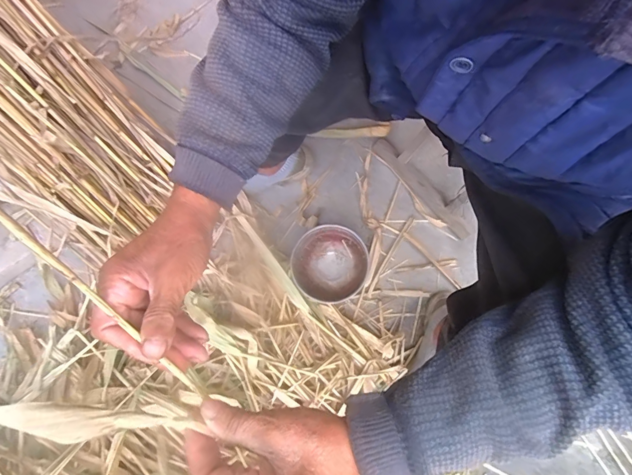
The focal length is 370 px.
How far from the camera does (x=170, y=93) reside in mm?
880

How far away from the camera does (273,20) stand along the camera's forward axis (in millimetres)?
316

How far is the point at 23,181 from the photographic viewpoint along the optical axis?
61.0 cm

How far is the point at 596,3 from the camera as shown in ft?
0.483

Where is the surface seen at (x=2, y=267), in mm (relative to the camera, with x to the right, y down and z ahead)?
(-692, 67, 819)

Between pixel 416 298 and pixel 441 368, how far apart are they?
554 mm

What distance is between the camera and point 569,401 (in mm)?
243

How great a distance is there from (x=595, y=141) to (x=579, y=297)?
4.60 inches

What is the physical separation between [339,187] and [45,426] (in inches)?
29.22

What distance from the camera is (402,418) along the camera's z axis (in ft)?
0.857

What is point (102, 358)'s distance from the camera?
71.7 centimetres

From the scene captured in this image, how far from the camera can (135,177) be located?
2.355 feet

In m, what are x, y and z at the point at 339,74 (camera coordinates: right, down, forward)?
(0.028, -0.190, 0.431)

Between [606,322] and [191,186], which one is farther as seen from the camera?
[191,186]

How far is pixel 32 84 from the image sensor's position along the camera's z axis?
578mm

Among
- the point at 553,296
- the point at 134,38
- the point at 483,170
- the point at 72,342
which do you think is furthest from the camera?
the point at 134,38

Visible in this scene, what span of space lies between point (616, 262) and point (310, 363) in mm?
620

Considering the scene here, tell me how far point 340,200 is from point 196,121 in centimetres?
57.0

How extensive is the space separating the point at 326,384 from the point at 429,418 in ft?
1.664

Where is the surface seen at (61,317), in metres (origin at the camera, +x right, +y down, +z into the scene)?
(-0.529, 0.166, 0.771)

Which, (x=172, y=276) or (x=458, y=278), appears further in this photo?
(x=458, y=278)

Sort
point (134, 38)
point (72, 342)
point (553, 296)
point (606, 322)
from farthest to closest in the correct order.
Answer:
point (134, 38) → point (72, 342) → point (553, 296) → point (606, 322)

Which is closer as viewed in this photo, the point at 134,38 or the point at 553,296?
the point at 553,296
